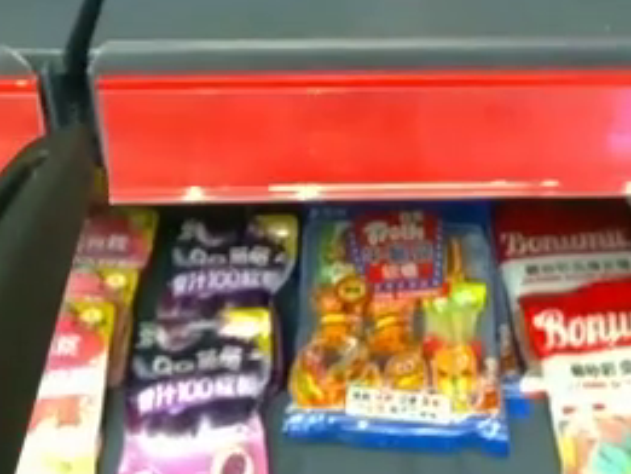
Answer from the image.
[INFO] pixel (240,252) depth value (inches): 26.0
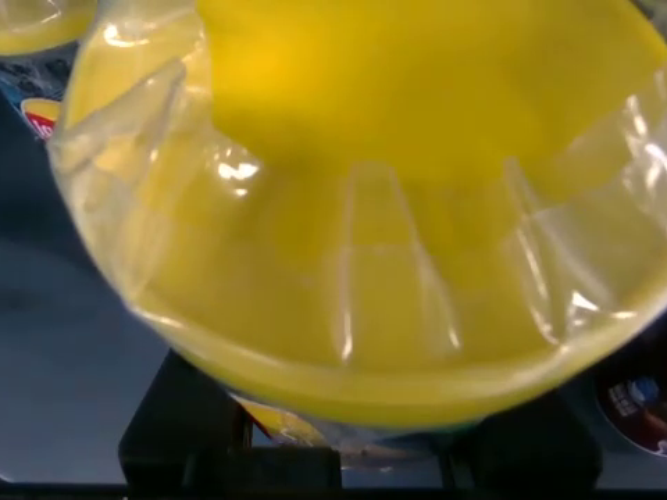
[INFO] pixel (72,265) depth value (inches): 12.2
